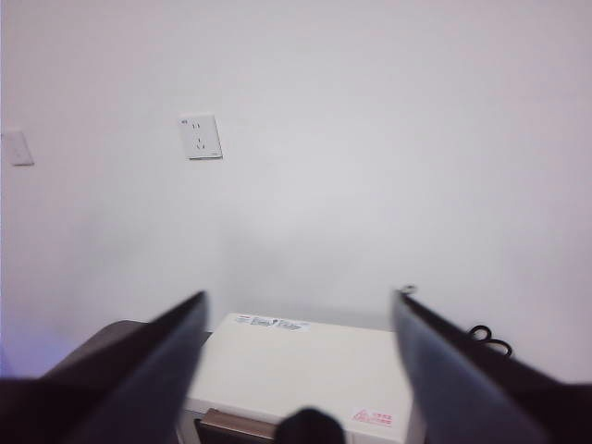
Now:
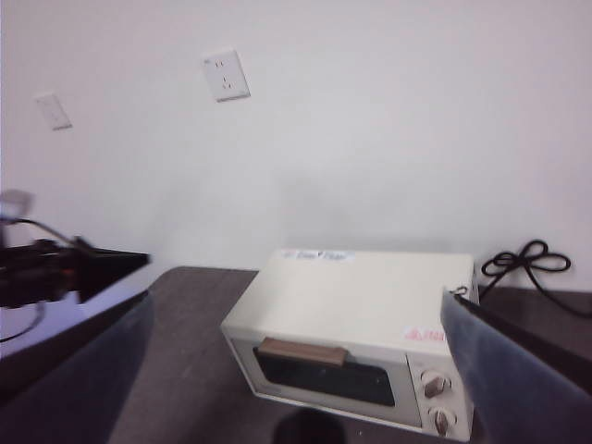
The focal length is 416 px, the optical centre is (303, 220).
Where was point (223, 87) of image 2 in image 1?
[196, 147]
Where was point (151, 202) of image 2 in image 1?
[104, 249]
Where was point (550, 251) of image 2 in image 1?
[494, 337]
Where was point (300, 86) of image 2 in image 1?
[272, 156]
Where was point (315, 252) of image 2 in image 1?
[270, 319]
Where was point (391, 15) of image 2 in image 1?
[362, 106]
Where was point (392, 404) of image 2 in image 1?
out of view
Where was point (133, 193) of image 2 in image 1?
[87, 239]
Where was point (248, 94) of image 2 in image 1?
[220, 156]
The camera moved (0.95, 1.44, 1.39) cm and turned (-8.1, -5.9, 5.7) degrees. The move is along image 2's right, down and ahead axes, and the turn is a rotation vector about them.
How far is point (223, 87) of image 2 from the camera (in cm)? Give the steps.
Match in image 1: (196, 147)
Lens distortion: small
With the camera's turn undone = (196, 147) rotated by (8.1, 5.9, -5.7) degrees = (228, 96)
Parallax in y = 96 − 87 = 9 px, too small to triangulate
Depth ≈ 87.3 cm
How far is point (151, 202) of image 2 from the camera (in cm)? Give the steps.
Match in image 1: (104, 249)
Lens distortion: small
With the camera's turn undone = (104, 249) rotated by (8.1, 5.9, -5.7) degrees = (156, 207)
Parallax in x = 156 − 151 = 5 px, too small to triangulate
Depth ≈ 116.0 cm
